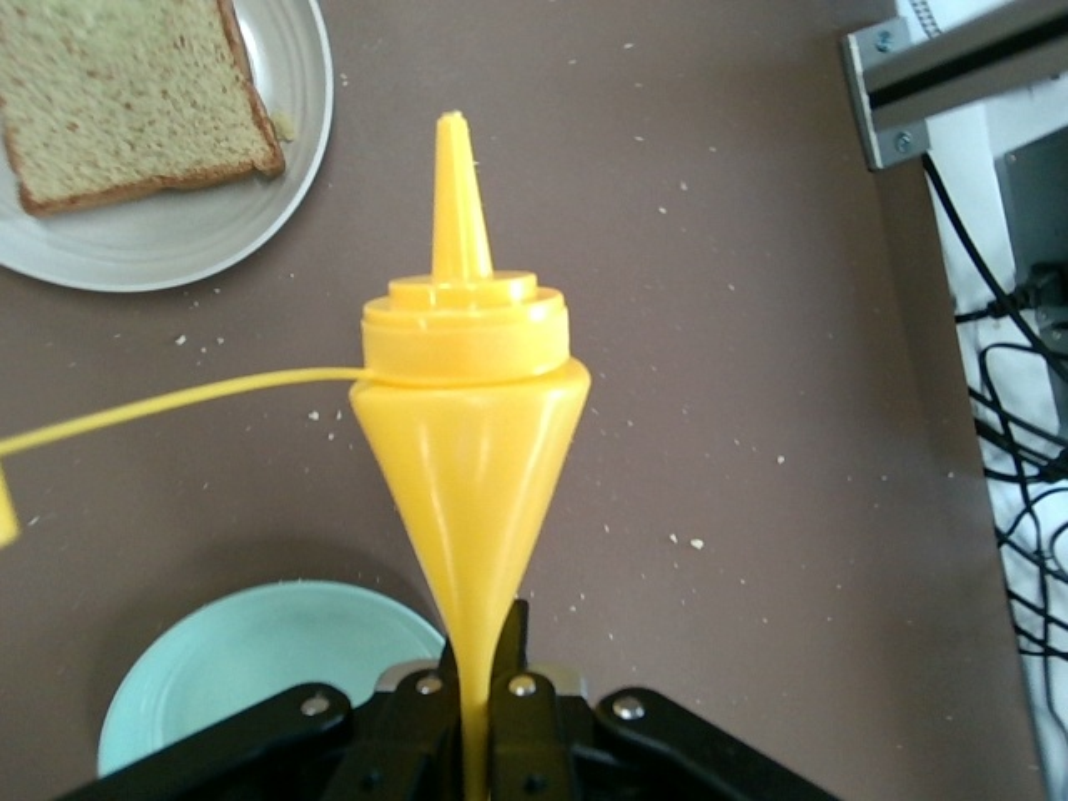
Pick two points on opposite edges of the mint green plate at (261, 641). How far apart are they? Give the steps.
Real span ≈ 15.7 cm
Edges: (113, 699), (416, 616)
Span in the image = √((416 - 113)² + (699 - 616)²) = 314 px
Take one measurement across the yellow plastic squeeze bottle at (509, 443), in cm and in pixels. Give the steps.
Real span ≈ 3.7 cm
Edges: (386, 480), (577, 424)
Span in the image = √((577 - 386)² + (480 - 424)²) = 199 px
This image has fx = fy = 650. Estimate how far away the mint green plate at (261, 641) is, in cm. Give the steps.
Depth = focal length · real span / span in the image = 650 · 15.7 / 314 = 32.5 cm
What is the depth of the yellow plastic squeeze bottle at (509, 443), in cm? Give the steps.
Depth = focal length · real span / span in the image = 650 · 3.7 / 199 = 12.1 cm
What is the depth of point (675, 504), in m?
0.410
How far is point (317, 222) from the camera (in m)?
0.335
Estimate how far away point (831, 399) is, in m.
0.423
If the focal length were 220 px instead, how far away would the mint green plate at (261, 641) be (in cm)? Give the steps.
Depth = focal length · real span / span in the image = 220 · 15.7 / 314 = 11.0 cm
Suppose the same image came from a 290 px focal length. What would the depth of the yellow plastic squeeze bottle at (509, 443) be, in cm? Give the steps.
Depth = focal length · real span / span in the image = 290 · 3.7 / 199 = 5.4 cm
